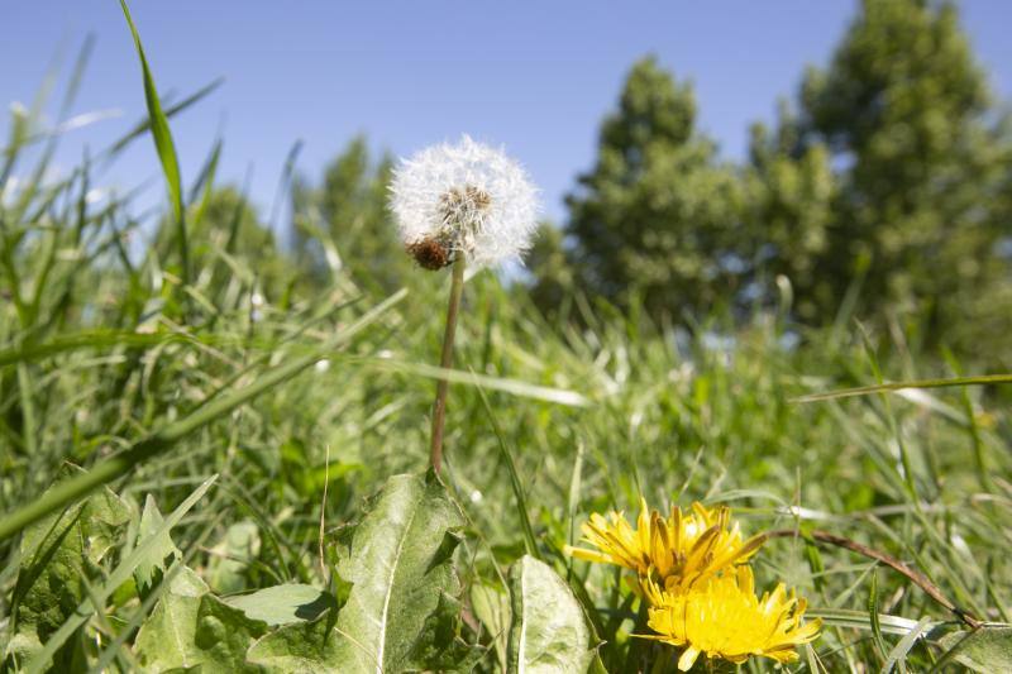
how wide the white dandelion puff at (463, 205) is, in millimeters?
39 mm

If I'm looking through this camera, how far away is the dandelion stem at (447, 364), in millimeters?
206 mm

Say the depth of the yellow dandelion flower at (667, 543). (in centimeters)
20.2 cm

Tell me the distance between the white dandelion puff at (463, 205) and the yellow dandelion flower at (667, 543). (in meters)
0.098 m

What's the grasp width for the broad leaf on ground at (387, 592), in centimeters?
3.9 cm

